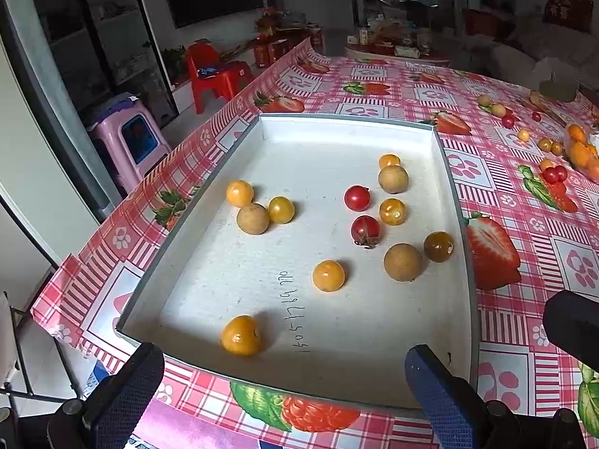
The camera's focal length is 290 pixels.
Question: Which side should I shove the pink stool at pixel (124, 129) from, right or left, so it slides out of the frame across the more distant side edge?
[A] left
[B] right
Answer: [A] left

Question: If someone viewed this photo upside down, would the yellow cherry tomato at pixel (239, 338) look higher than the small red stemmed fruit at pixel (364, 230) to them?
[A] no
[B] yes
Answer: [B] yes

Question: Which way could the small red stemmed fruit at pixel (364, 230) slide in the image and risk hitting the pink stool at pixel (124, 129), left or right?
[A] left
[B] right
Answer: [A] left

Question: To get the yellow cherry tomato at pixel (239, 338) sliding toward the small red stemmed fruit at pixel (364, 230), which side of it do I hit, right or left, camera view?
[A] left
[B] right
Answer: [A] left

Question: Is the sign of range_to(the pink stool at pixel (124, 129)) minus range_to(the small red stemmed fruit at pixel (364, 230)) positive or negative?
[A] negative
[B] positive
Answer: [B] positive

